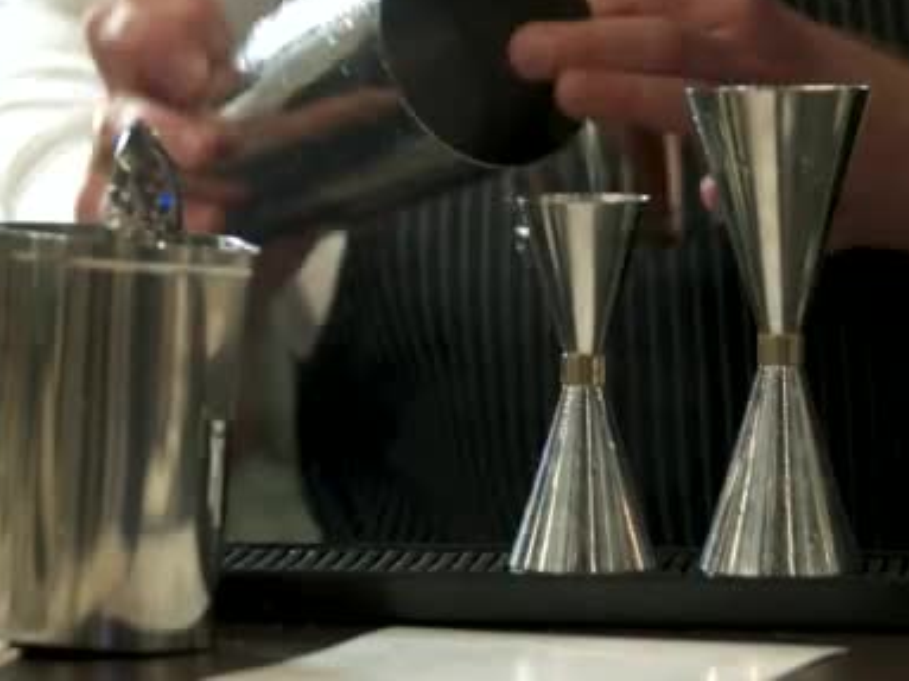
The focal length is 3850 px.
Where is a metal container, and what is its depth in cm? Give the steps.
Location: (100, 437)
Edge pixels: (86, 646), (115, 233)
Apparent span = sqrt((115 - 86)**2 + (646 - 233)**2) = 414 px
Actual span ~ 10.5 cm
Depth = focal length * actual span / apparent span = 3850 * 10.5 / 414 = 97.6 cm
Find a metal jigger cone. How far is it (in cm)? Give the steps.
Location: (779, 276)
Edge pixels: (779, 86), (779, 575)
Apparent span = 575 - 86 = 489 px
Actual span ~ 13.3 cm
Depth = focal length * actual span / apparent span = 3850 * 13.3 / 489 = 104.7 cm
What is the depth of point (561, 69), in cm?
119.8
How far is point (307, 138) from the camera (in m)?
1.20
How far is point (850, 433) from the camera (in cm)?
151.6
